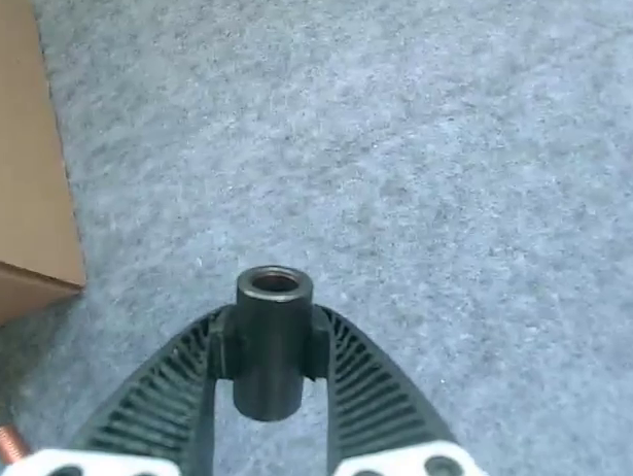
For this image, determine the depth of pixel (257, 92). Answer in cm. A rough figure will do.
Close to 21 cm.
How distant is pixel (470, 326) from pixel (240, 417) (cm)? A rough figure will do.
About 9 cm apart.
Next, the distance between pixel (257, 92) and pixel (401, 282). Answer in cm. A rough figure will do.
11 cm
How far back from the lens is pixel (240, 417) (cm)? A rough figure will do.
Depth: 17 cm.
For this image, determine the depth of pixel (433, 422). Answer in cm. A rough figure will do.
That's 8 cm.
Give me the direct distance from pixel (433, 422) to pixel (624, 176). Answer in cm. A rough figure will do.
roughly 14 cm
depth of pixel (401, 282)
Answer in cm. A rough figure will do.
18 cm from the camera.
